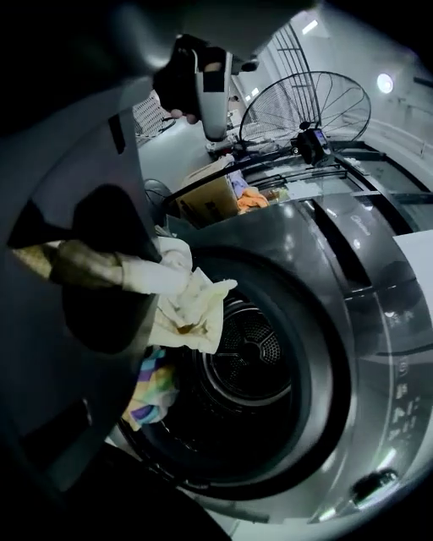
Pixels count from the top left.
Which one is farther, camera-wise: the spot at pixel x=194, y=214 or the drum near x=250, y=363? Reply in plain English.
The spot at pixel x=194, y=214 is further away.
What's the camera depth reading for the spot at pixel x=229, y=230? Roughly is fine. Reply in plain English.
Approximately 24 centimeters.
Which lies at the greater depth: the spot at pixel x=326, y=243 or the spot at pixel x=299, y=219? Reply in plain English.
The spot at pixel x=299, y=219 is deeper.
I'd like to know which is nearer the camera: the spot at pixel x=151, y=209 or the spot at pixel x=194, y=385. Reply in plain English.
Closer: the spot at pixel x=194, y=385
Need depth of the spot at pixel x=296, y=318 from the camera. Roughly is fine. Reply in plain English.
Roughly 13 centimeters from the viewpoint.
